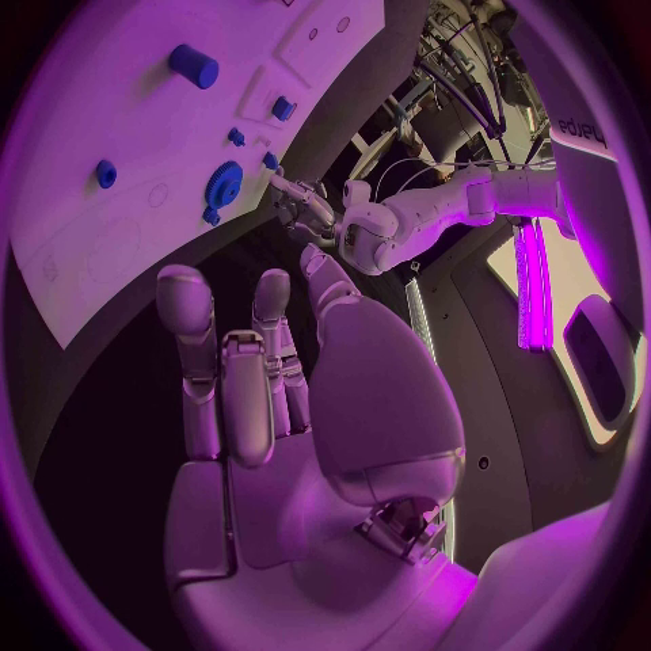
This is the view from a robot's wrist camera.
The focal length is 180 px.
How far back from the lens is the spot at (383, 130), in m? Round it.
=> ~1.15 m
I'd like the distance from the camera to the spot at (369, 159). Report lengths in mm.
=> ~1258 mm
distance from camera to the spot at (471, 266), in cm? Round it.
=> ~176 cm
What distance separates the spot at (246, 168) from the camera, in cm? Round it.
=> ~23 cm
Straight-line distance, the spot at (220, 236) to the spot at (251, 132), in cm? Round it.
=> ~20 cm
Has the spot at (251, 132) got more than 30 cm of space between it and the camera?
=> No
